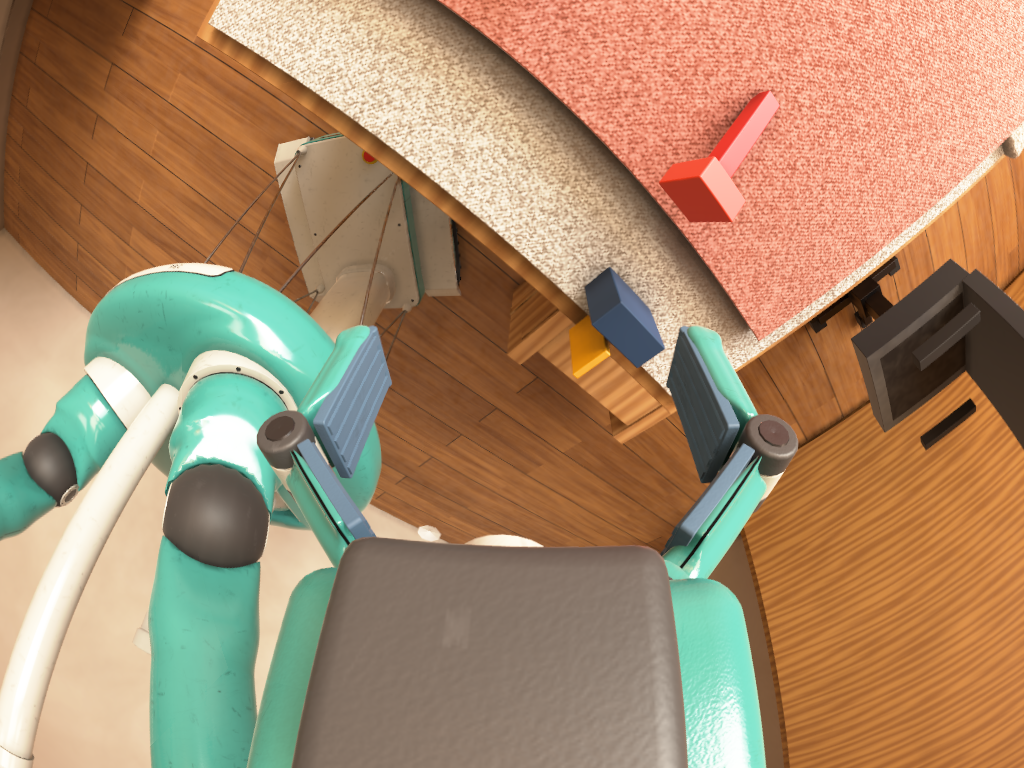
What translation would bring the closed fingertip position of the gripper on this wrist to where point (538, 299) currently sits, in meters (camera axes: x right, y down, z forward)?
(0.070, -0.228, 1.031)

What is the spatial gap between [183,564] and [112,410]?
1.143 ft

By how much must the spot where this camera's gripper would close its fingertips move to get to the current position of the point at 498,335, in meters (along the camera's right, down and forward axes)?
(-0.054, -0.165, 1.375)

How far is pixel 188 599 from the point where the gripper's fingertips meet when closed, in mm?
315

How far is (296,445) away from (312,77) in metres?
0.491

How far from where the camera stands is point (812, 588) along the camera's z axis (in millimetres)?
1355

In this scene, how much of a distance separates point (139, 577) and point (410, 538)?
5.214 ft

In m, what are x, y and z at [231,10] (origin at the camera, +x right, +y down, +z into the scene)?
(-0.341, -0.455, 0.281)

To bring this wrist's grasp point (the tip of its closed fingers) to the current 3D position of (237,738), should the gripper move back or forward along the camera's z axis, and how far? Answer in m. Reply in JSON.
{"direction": "forward", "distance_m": 0.031}

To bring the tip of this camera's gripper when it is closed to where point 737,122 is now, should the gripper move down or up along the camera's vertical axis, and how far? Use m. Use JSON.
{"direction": "up", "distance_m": 0.252}

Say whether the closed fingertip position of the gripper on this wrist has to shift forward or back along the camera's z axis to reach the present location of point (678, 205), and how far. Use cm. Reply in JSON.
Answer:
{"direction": "forward", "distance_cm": 21.9}

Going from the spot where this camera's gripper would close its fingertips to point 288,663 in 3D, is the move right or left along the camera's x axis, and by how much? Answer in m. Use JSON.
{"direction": "left", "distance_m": 0.036}

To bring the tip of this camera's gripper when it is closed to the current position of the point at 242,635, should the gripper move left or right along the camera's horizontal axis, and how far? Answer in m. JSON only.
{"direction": "left", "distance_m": 0.211}

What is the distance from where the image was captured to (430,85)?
37.4cm

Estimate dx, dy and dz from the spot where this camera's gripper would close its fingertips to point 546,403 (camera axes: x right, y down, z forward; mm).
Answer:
(137, 90, 1585)

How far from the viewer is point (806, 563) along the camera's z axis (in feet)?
4.745

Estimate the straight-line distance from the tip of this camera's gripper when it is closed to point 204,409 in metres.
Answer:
0.364

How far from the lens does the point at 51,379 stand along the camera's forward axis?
117.8cm

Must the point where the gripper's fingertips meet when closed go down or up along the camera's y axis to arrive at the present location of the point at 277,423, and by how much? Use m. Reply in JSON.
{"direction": "down", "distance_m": 0.020}

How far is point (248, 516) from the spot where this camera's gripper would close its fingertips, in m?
0.309
